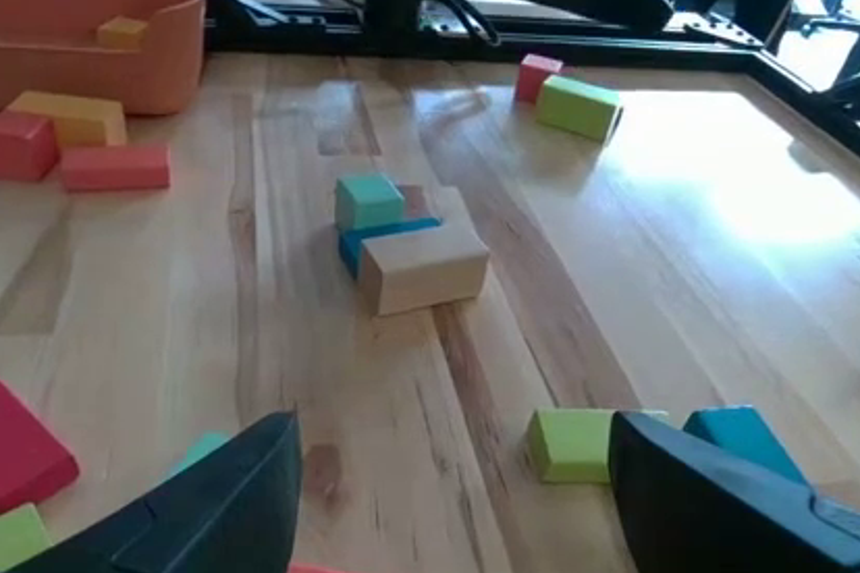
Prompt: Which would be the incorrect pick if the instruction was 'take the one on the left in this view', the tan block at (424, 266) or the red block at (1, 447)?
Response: the tan block

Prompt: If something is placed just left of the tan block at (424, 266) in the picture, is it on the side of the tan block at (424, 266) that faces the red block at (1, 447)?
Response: yes

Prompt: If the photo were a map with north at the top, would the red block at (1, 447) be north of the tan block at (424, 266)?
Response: no

